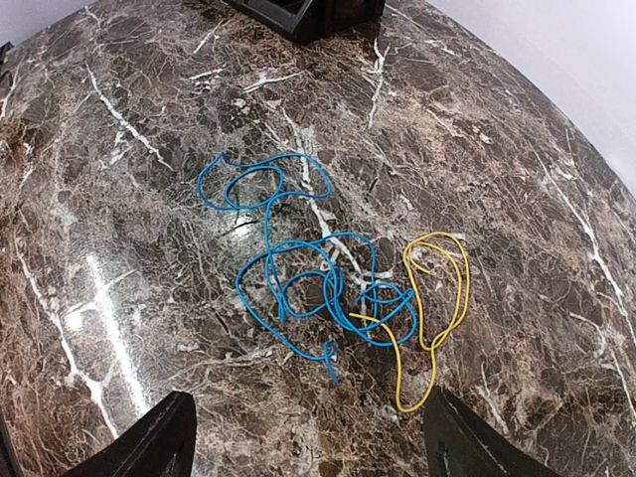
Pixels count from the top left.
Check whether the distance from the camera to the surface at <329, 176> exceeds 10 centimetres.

Yep

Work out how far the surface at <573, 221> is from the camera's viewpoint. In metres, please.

0.275 metres

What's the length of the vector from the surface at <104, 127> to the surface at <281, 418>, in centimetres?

33.1 centimetres

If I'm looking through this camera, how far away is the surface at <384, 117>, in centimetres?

31.8 centimetres

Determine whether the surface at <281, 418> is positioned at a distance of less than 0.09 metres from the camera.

Nope

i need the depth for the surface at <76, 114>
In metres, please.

0.322 metres

